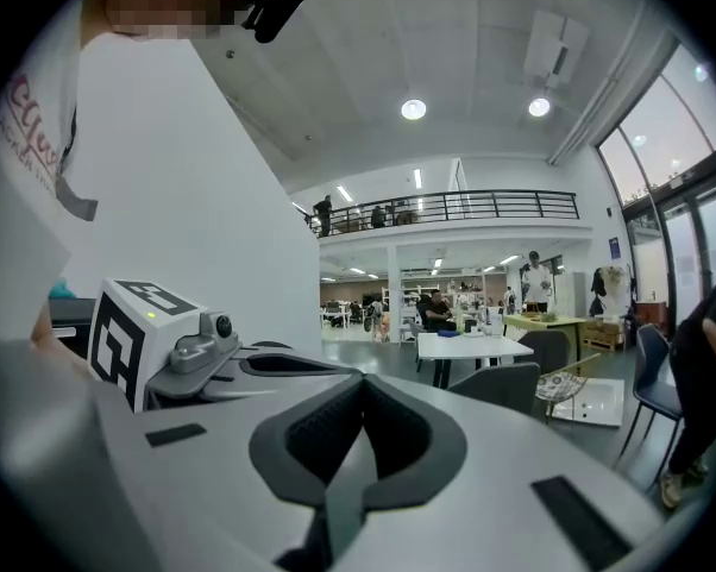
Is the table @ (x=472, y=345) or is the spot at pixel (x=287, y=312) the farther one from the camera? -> The spot at pixel (x=287, y=312) is further away.
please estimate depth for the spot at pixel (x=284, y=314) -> Around 1912 mm.
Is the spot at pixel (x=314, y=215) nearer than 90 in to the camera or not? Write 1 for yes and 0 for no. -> 0
